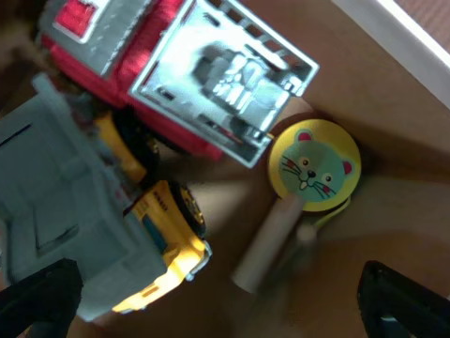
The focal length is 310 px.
The lateral offset of the yellow disc toy at (316, 155) from the gripper fingertips is 0.06 m to the right.
